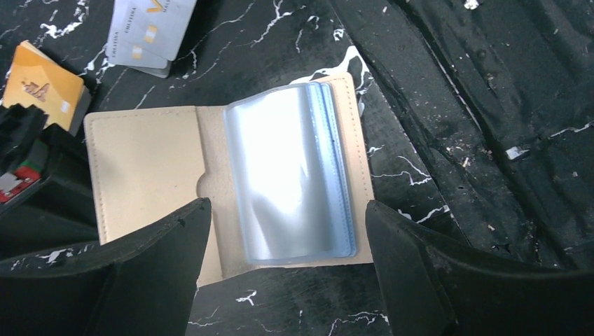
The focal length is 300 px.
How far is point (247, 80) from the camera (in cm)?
19.1
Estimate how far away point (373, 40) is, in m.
0.167
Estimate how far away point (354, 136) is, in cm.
16.6
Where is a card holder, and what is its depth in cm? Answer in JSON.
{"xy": [285, 157], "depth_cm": 16.5}
